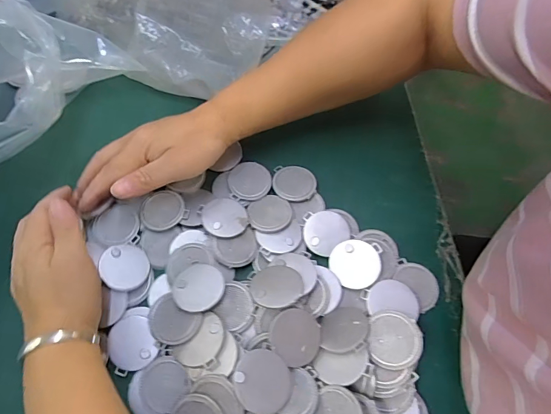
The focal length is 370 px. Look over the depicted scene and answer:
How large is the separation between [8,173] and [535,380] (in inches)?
16.85

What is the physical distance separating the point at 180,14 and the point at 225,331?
35.3cm

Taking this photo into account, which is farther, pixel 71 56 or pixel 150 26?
pixel 150 26

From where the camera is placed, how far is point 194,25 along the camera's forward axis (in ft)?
1.387

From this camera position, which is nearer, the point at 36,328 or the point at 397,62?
the point at 36,328

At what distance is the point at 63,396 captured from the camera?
7.74 inches

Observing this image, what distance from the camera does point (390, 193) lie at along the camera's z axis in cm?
36.6

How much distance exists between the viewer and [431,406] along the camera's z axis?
0.294 meters

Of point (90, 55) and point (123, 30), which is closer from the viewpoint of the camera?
point (90, 55)

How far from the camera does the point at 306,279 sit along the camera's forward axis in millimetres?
302

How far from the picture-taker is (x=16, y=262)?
0.821 ft

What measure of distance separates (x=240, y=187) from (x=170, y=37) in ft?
0.574

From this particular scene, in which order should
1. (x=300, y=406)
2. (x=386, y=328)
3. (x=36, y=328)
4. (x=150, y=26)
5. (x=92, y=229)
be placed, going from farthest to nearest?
(x=150, y=26)
(x=92, y=229)
(x=386, y=328)
(x=300, y=406)
(x=36, y=328)

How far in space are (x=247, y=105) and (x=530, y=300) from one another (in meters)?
0.233

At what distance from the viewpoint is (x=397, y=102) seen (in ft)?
1.386

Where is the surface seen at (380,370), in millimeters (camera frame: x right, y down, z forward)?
(76, 119, 279)

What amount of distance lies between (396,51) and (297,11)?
0.199 meters

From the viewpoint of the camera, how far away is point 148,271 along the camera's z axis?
1.018 feet

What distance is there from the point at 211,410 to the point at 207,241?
0.430 feet

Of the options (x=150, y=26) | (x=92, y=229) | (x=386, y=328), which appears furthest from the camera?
(x=150, y=26)

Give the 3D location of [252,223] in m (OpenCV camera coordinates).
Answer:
(-0.021, 0.015, 0.332)

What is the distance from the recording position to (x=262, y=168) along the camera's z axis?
36.1 centimetres

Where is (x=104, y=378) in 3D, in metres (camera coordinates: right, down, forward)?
(-0.106, 0.106, 0.222)
